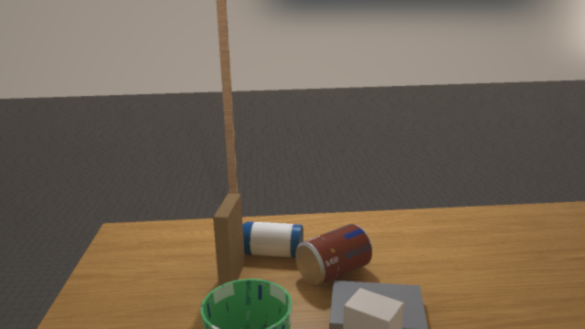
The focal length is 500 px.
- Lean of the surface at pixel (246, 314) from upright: 11 deg
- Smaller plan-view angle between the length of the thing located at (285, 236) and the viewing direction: 81 deg
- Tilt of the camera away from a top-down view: 70 deg
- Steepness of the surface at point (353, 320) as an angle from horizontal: 90 deg
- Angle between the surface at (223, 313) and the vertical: 9 deg
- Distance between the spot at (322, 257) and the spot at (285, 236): 11.0 cm
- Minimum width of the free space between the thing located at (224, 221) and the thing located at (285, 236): 0.9 cm
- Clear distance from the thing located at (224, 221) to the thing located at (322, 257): 9.4 cm
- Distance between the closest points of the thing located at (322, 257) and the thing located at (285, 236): 2.3 cm
